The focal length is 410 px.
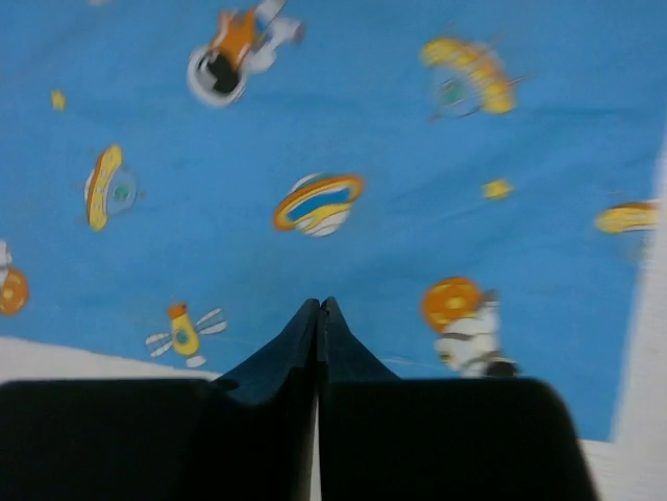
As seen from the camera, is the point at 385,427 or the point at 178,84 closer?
the point at 385,427

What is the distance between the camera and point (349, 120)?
0.226 m

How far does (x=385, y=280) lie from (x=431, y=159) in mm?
71

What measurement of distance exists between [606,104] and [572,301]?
100mm

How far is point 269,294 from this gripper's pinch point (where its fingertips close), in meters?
0.103

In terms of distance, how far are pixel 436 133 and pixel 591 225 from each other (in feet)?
0.305

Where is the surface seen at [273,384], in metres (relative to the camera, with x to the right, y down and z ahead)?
(-0.011, 0.024, 0.074)

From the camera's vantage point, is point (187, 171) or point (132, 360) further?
point (132, 360)

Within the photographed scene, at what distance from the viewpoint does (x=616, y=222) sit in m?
0.207

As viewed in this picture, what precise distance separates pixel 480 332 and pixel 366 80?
0.494 feet

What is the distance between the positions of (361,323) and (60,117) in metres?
0.231

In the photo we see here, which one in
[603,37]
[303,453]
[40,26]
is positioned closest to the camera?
[303,453]

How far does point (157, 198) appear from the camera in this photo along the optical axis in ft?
0.831

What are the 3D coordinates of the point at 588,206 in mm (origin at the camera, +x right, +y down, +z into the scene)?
(129, -24, 209)

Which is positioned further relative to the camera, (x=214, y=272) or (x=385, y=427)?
(x=214, y=272)

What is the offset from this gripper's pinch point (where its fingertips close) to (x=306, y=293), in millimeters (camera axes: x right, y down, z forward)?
(-12, 4, 92)

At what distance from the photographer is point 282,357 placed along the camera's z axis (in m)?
0.091

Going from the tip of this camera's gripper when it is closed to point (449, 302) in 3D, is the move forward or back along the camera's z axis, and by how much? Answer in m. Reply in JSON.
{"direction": "forward", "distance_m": 0.078}

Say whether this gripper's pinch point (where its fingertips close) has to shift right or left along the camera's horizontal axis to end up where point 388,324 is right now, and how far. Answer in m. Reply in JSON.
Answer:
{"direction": "right", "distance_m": 0.035}

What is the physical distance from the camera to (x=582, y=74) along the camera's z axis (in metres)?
0.203

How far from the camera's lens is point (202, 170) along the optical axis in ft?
0.805

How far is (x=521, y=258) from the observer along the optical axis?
0.218 metres

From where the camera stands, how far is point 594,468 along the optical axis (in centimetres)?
22.3

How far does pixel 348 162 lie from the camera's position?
0.749 ft

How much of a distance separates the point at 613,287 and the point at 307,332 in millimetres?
183

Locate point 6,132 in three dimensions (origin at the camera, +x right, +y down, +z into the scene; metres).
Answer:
(-0.218, -0.081, 0.270)

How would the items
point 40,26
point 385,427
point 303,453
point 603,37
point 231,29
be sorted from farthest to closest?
point 40,26 → point 231,29 → point 603,37 → point 303,453 → point 385,427
